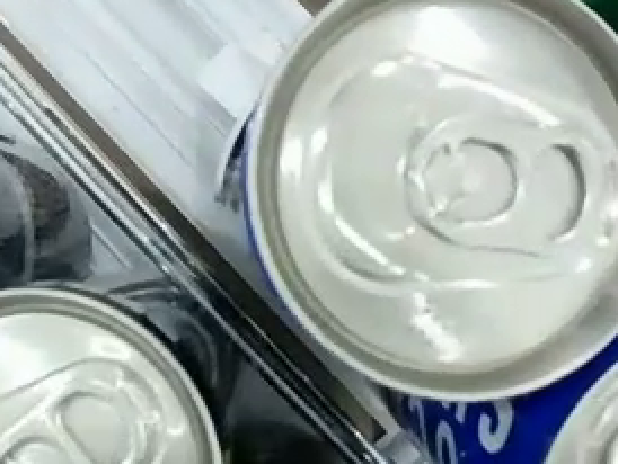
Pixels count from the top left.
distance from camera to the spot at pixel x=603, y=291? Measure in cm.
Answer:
About 9.5cm
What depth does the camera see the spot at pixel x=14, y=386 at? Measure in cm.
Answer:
About 10.4cm
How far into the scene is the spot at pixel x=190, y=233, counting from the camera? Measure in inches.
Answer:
About 8.8in
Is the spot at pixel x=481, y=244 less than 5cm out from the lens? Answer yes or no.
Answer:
No
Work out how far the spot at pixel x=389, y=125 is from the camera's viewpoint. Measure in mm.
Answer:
About 92mm
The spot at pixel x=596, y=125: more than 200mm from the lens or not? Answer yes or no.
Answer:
No
